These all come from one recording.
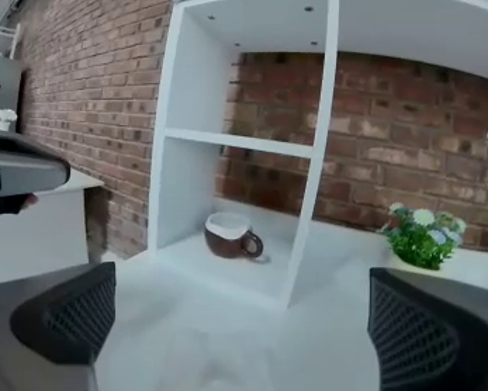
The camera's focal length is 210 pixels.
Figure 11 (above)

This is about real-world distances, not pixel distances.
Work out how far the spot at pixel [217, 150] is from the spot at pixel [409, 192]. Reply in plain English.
About 52.8 cm apart.
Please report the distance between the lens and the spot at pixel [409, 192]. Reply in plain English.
That's 49.0 cm.
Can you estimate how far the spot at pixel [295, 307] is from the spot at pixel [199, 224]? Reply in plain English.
They're about 31.0 cm apart.
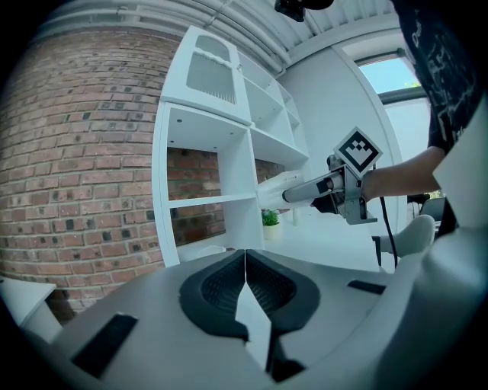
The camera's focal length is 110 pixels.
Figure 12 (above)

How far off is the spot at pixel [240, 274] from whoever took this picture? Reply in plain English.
I'd estimate 9.4 cm.
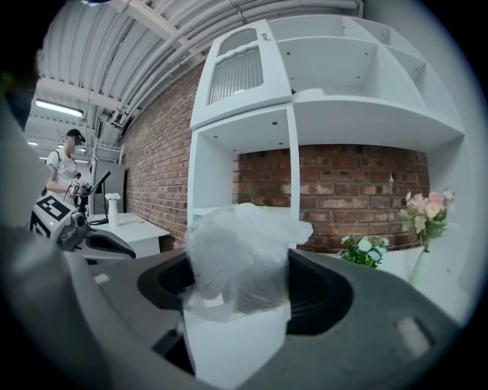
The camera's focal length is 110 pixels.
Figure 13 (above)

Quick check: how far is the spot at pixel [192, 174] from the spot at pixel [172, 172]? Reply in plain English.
Estimated: 68.6 cm.
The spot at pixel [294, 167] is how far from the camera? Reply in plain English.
The camera is 20.1 cm from the spot at pixel [294, 167].
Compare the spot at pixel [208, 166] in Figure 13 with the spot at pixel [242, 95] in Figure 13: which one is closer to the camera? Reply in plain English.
The spot at pixel [242, 95] in Figure 13 is the nearer one.
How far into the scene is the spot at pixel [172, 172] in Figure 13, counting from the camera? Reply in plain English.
Somewhere near 84.7 cm.
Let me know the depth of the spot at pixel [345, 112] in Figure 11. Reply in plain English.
Its depth is about 50.6 cm.
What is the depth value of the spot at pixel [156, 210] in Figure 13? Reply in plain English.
Roughly 95.6 cm.
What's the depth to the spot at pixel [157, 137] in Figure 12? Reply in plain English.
I'd say 19.8 cm.
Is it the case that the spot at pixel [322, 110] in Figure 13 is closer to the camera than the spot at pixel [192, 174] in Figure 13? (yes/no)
yes
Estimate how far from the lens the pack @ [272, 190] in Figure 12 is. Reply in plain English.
I'd estimate 22.2 cm.
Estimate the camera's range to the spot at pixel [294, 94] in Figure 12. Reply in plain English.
About 86.4 cm from the camera.
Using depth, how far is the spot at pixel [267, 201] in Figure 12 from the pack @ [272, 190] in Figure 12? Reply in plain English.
Looks like 2.4 cm.
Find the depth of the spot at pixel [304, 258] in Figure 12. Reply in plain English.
It's 35.5 cm away.
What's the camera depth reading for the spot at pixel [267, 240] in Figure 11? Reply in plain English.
Looks like 52.0 cm.
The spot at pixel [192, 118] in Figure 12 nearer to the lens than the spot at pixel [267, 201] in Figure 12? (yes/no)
no
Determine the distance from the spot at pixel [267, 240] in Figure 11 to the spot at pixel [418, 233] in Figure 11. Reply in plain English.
Around 32.4 cm.
